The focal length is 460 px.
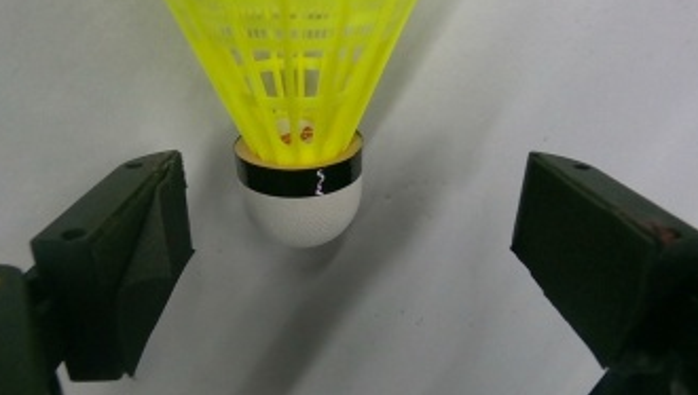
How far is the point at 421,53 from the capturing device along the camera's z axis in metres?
0.114

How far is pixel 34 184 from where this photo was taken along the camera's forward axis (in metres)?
0.101

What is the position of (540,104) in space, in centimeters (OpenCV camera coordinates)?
(5.1, -2.5, 12.5)

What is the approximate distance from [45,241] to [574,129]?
0.414 ft

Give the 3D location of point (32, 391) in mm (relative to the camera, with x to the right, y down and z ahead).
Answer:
(-35, 21, 48)

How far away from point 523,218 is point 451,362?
60mm

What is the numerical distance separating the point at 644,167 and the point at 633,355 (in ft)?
0.265

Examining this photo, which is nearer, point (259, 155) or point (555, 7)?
point (259, 155)

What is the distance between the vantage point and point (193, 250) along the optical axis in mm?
109

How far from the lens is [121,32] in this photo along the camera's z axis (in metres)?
0.098

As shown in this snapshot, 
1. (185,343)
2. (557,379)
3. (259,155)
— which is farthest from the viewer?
(557,379)

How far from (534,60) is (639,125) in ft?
0.131

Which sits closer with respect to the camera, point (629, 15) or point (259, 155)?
point (259, 155)

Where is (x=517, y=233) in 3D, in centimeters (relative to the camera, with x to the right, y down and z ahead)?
(3.8, 0.8, 10.4)

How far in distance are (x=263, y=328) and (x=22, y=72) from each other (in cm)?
8.2

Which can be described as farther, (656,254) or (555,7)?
(555,7)

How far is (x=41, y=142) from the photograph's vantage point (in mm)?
99

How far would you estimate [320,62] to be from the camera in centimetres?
7.0

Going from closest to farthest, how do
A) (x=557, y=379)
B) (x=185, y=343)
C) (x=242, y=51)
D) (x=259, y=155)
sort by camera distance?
(x=242, y=51) → (x=259, y=155) → (x=185, y=343) → (x=557, y=379)

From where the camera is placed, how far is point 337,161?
0.286 ft

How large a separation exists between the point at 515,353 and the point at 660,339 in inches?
2.89

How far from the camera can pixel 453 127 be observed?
0.121 m

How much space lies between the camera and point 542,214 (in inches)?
3.72
